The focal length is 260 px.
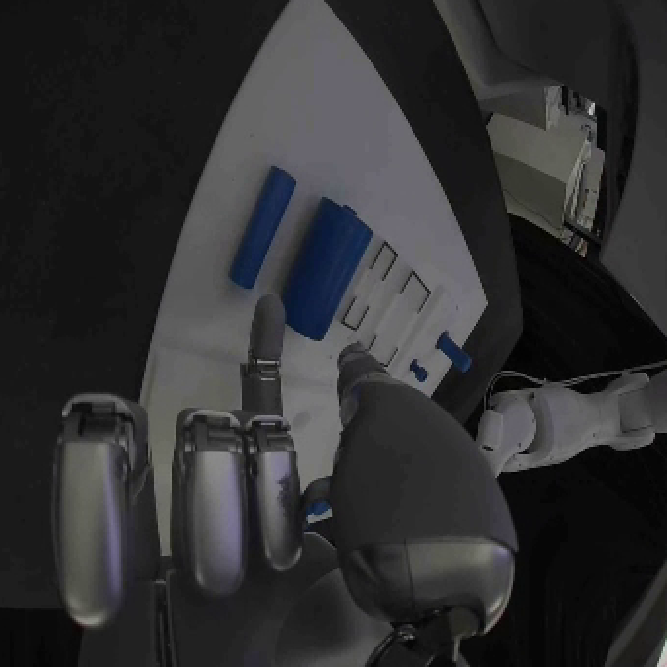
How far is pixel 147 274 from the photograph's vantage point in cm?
11.3

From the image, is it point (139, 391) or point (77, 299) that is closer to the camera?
point (77, 299)

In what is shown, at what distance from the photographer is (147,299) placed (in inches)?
4.60

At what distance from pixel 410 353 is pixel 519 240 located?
5.082 feet

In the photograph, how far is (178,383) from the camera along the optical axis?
127 millimetres

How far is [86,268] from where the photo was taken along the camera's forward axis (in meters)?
0.091

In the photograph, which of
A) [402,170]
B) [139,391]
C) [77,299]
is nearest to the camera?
[77,299]

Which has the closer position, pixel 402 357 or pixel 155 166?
pixel 155 166

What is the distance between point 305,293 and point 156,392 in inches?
3.66

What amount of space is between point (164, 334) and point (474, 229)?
1.000 feet

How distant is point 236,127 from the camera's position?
0.352ft

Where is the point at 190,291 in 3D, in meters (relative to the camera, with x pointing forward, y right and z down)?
(0.125, -0.074, -0.020)

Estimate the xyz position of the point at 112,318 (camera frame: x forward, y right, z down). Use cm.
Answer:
(10.8, -11.6, -1.0)

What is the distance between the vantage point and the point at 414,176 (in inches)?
7.30

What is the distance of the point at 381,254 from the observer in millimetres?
186

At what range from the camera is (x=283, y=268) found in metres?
0.155

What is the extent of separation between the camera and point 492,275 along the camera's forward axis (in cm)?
35.5

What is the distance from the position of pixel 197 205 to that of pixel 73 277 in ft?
0.230

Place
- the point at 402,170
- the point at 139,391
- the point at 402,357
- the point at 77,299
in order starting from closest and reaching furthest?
the point at 77,299, the point at 139,391, the point at 402,170, the point at 402,357

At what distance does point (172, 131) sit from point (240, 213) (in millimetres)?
47

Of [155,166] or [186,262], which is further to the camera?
[186,262]

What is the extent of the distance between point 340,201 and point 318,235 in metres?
0.035

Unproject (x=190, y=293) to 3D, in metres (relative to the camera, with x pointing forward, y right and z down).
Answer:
(0.125, -0.074, -0.019)
